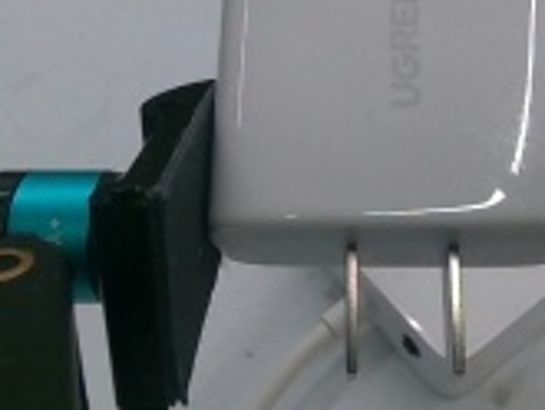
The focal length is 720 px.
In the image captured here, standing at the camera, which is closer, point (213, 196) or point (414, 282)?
point (213, 196)

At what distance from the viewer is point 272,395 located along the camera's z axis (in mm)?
250

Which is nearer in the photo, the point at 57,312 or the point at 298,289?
the point at 57,312

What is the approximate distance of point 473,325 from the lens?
0.230m

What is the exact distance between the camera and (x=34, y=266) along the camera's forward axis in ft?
0.243

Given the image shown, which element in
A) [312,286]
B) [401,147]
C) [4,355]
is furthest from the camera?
[312,286]

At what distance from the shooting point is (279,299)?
27.9 cm

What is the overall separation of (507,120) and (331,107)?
0.023 meters

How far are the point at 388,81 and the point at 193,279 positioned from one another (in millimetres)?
35

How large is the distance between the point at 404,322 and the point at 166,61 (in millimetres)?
196

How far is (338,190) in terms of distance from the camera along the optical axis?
0.292ft

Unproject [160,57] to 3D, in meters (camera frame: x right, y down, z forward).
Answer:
(-0.057, -0.076, 0.367)

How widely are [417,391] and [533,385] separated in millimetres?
39

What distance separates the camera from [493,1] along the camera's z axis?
0.094 metres

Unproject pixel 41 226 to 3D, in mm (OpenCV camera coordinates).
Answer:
(-26, 2, 86)

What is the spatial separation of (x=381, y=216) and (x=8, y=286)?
42 millimetres

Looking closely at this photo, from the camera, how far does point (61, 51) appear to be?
382mm

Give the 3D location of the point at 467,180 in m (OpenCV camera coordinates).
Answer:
(0.024, -0.003, 0.088)

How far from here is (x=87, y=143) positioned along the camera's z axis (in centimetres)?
34.0

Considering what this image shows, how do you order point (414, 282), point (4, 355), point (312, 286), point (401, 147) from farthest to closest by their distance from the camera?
point (312, 286) → point (414, 282) → point (401, 147) → point (4, 355)

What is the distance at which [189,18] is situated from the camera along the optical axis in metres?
0.384

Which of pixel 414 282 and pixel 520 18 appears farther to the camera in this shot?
pixel 414 282

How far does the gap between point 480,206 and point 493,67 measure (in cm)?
1.9
